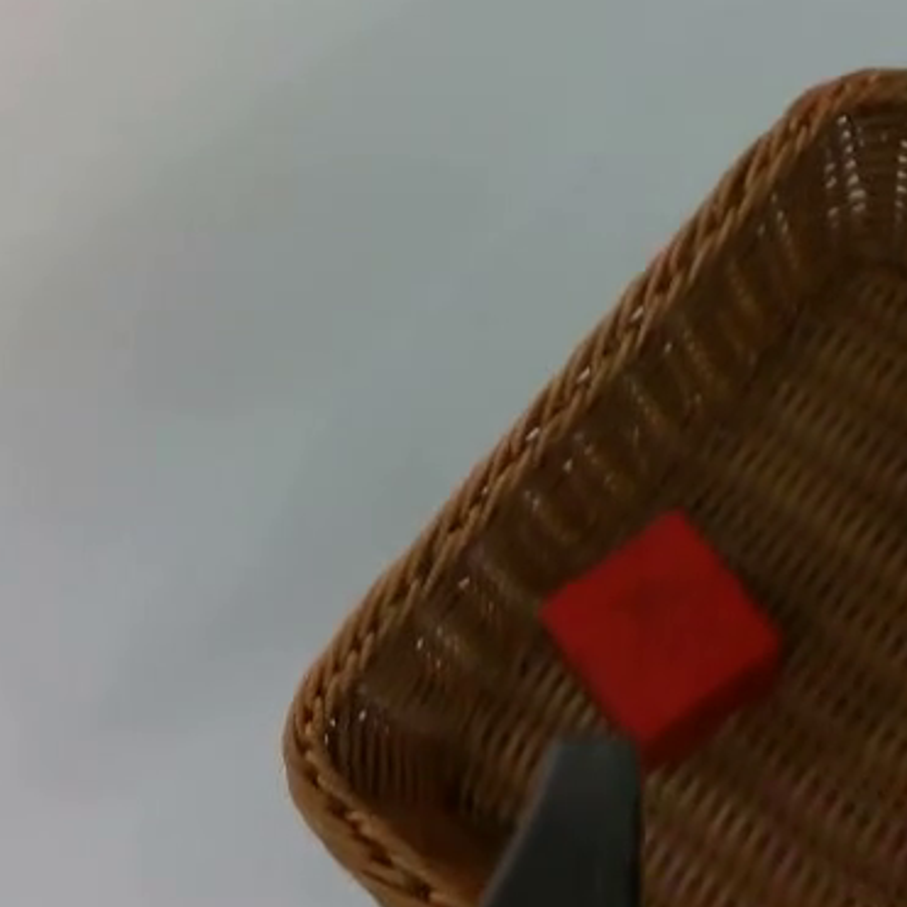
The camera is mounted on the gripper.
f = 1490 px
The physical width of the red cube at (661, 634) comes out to five centimetres.
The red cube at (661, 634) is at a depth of forty-one centimetres.
